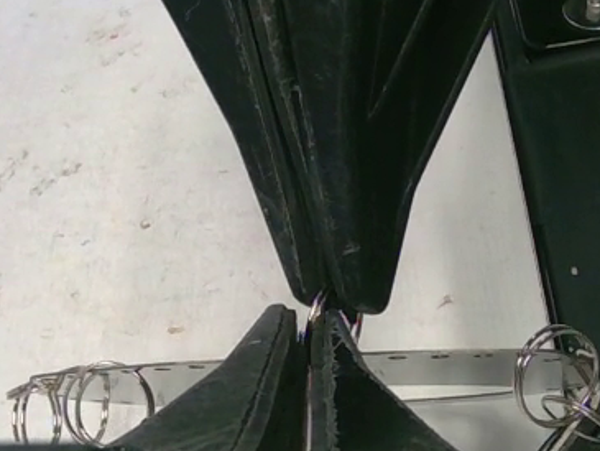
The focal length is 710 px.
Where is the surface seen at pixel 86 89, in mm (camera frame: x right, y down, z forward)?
(-122, -78, 416)

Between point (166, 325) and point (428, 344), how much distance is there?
11.4 cm

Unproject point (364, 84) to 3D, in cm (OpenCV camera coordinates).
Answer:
(1.2, -2.5, 12.6)

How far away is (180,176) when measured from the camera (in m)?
0.36

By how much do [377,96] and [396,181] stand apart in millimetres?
18

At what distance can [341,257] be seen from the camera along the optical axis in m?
0.14

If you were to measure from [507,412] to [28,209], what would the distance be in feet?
0.84

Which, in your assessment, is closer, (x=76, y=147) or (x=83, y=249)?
(x=83, y=249)

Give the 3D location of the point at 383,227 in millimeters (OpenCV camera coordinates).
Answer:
(17, 1, 140)

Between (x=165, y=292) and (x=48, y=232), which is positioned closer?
(x=165, y=292)

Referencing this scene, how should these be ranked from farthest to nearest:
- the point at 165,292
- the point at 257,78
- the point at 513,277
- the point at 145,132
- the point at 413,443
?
the point at 145,132, the point at 165,292, the point at 513,277, the point at 257,78, the point at 413,443

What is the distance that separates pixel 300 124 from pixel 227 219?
0.21 m

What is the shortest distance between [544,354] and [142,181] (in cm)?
21.2

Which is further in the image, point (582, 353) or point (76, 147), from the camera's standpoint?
point (76, 147)

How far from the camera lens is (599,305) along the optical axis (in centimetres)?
26.5

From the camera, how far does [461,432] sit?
0.26 metres

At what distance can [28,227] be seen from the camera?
0.37 m

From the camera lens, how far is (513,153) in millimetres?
315

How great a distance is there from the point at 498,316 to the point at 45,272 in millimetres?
213

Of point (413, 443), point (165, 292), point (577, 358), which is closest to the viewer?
point (413, 443)

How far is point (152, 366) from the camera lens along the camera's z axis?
0.29 m

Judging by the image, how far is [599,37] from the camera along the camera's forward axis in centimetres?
33.0

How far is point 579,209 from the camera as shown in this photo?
0.29 m
